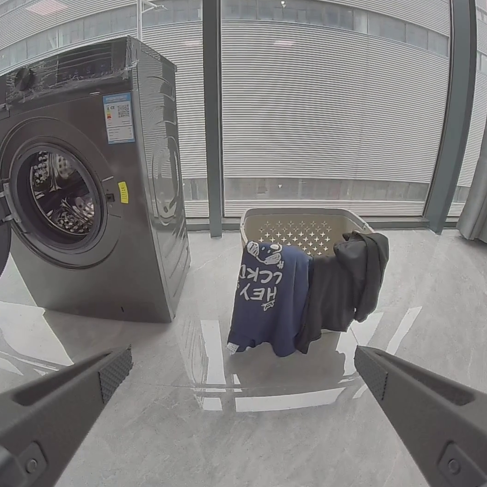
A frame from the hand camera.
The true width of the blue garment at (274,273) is 18.3 centimeters.
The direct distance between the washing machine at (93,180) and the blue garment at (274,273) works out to 51.2 centimeters.
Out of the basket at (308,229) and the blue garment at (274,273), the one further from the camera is the basket.
